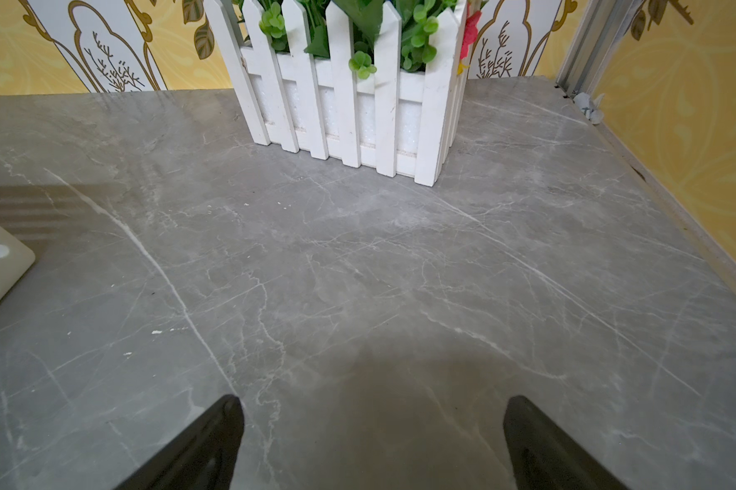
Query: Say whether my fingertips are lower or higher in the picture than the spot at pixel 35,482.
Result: higher
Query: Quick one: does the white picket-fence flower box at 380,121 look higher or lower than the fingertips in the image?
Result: higher
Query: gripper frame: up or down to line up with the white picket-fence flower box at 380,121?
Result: up
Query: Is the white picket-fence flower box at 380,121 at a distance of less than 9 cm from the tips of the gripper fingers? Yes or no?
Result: no
